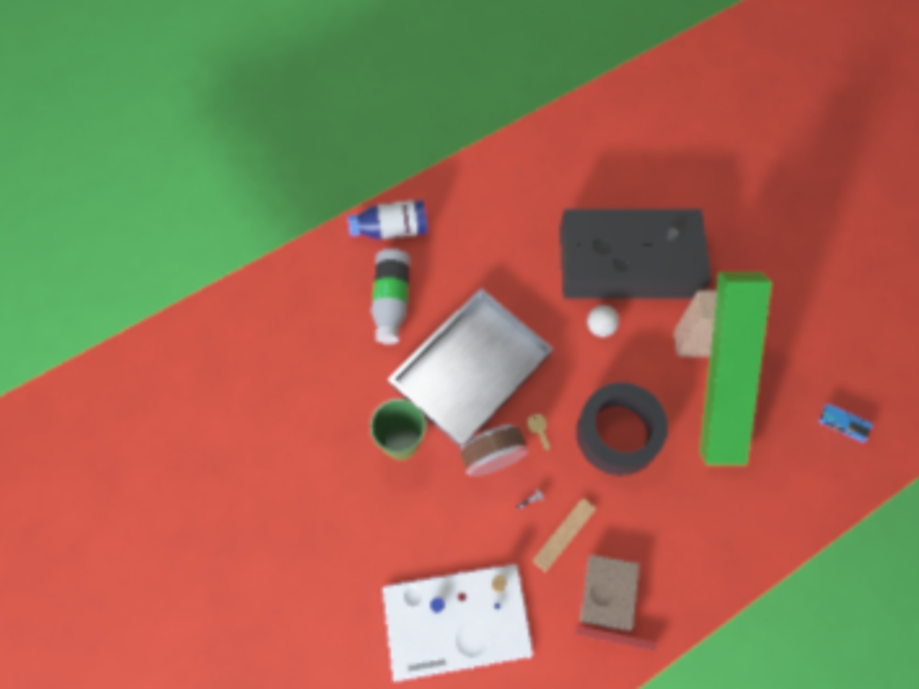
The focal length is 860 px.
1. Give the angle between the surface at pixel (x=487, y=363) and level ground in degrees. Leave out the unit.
0
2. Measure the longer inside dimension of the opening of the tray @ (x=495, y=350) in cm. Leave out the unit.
17.5
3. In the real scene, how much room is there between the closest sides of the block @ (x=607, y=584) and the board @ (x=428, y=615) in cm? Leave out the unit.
6.6
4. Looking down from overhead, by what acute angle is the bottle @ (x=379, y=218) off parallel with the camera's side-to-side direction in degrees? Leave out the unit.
8
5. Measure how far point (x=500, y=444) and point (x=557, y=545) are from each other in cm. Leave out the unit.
15.4
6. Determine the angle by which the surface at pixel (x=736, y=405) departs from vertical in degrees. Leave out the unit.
46
